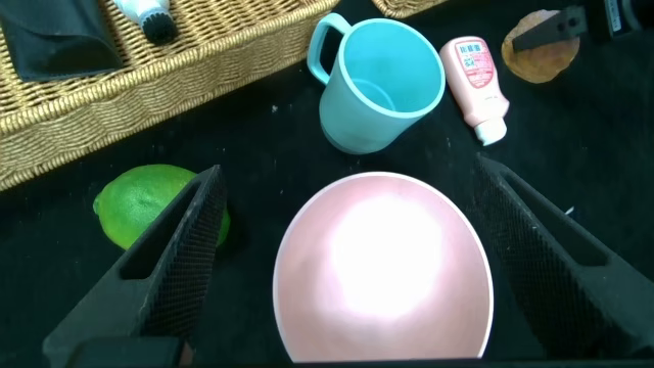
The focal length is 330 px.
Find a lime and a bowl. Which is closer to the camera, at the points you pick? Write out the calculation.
Lime: at (153, 204), depth: about 20.2 cm
Bowl: at (383, 271), depth: about 27.4 cm
Depths: 20.2 < 27.4
Closer to the camera: lime
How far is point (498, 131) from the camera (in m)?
0.330
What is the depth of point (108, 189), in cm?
20.5
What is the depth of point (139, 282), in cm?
7.0
